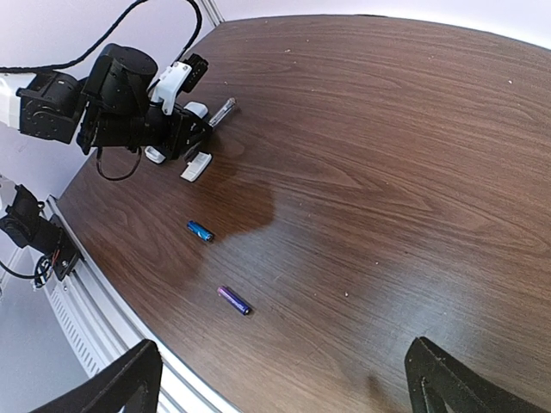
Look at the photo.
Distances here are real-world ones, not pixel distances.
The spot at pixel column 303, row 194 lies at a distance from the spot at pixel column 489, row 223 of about 0.211 m.
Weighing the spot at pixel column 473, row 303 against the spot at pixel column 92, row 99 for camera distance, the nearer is the spot at pixel column 473, row 303.
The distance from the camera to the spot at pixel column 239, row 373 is 0.254 m.
